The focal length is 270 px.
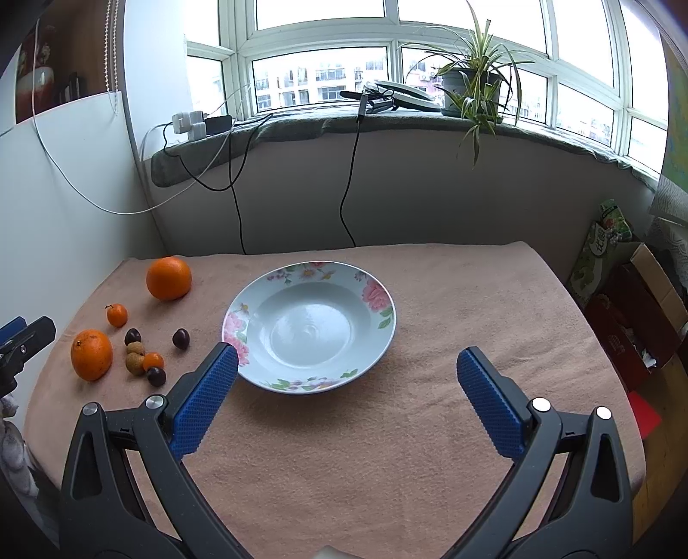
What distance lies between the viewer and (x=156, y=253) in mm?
558

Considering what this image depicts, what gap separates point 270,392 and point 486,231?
534mm

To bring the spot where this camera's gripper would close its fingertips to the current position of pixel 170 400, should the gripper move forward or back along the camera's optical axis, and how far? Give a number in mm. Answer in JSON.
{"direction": "back", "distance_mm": 65}

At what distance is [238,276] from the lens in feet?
1.210

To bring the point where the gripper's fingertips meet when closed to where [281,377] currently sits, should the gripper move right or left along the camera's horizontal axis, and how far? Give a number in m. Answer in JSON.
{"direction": "left", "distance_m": 0.059}

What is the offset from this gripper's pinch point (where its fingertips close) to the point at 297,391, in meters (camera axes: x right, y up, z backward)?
(-0.039, -0.057, -0.062)

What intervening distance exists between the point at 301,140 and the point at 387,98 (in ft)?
0.783

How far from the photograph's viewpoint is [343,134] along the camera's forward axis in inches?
16.91

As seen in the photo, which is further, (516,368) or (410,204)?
(410,204)

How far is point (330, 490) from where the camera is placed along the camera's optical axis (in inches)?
5.73

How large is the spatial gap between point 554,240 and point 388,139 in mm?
511

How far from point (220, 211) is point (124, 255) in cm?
25.9

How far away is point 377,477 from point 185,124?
2.166ft

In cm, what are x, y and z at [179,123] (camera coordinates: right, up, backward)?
(-35.9, 31.9, -42.0)

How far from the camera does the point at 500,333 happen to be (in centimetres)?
25.4

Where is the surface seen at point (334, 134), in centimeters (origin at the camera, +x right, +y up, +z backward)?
(-2.0, 24.6, -43.0)

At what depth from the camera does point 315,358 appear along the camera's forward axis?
24.9 centimetres

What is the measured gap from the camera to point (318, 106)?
1030 mm

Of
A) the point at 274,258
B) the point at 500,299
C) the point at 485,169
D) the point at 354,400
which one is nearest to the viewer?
the point at 354,400

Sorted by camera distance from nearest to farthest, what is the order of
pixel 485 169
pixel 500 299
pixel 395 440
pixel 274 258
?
pixel 395 440, pixel 500 299, pixel 274 258, pixel 485 169

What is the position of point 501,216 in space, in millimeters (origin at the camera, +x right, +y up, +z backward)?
(345, 122, -508)

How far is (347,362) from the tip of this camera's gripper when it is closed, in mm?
110

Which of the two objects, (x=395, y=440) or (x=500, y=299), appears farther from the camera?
(x=500, y=299)

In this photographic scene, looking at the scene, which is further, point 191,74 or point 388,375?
point 191,74

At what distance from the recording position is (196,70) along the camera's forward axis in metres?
0.655

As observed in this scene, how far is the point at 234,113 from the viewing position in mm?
978

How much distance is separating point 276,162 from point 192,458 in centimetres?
47.5
